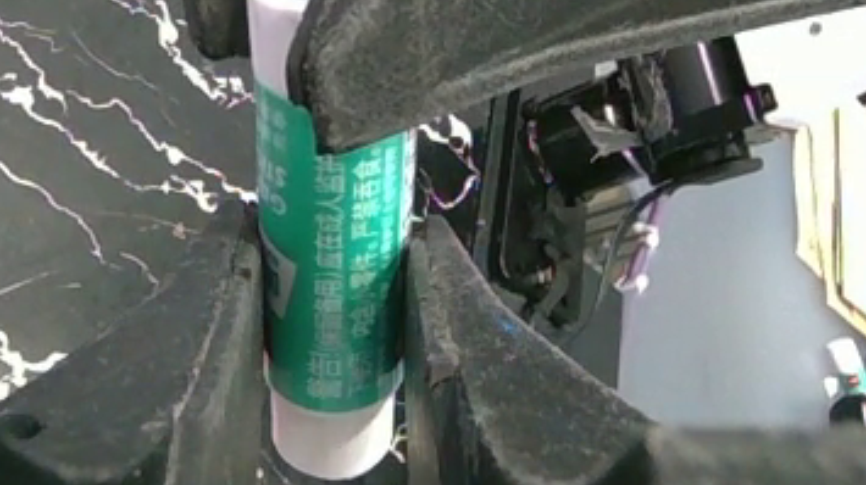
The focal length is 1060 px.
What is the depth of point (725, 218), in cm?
77.4
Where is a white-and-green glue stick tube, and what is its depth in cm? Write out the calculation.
Location: (330, 198)
Edges: (260, 213), (411, 205)
Size in the image = √((411 - 260)² + (213 - 205)²) = 151 px
Physical size ≈ 1.8 cm
Depth = focal length × physical size / size in the image = 1060 × 1.8 / 151 = 12.6 cm
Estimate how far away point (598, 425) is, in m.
0.08
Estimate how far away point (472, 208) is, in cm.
56.2
